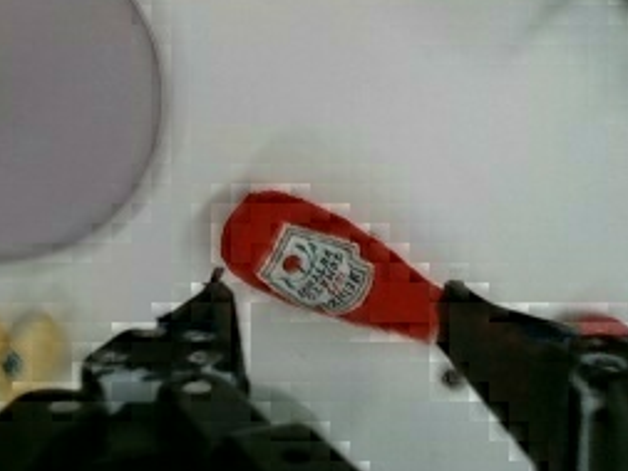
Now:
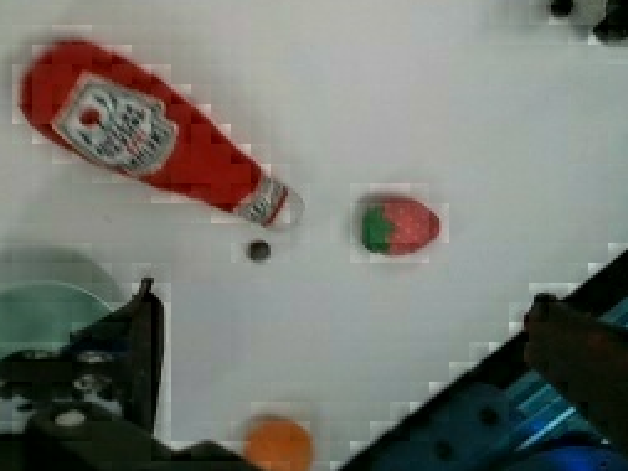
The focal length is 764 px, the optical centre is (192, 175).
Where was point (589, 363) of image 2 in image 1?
on the gripper
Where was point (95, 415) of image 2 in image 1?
on the gripper
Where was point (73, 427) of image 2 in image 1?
on the gripper
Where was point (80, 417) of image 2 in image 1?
on the gripper
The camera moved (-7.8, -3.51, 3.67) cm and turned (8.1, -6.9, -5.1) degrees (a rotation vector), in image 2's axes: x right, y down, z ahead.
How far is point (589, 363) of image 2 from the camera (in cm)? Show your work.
Same point in image 1: it moves with the camera, so can't triangulate
Estimated depth ≈ 14.6 cm
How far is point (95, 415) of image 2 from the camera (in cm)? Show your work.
Same point in image 1: it moves with the camera, so can't triangulate
Estimated depth ≈ 10.2 cm
